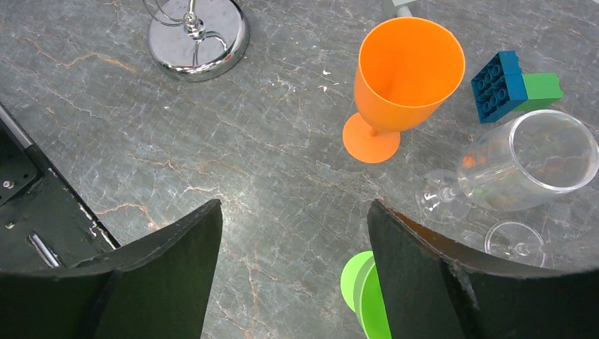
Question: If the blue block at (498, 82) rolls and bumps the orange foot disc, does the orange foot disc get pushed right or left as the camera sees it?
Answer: left

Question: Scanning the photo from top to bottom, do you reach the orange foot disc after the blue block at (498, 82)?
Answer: yes

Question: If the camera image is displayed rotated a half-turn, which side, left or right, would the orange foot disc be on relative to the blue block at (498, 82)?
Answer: right

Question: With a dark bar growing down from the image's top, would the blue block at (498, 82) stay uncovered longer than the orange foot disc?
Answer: no

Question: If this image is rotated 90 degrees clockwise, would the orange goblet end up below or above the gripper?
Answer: below

